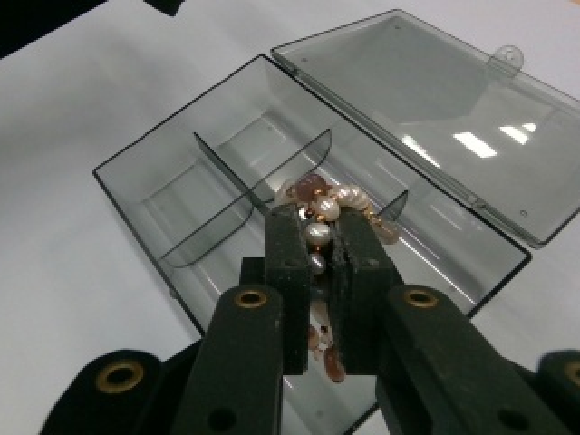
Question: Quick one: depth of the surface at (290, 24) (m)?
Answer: 0.318 metres

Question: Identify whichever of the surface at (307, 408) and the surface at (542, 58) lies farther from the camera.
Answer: the surface at (542, 58)

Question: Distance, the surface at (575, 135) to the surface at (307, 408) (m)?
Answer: 0.213 metres

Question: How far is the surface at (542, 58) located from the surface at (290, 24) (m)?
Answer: 0.182 metres

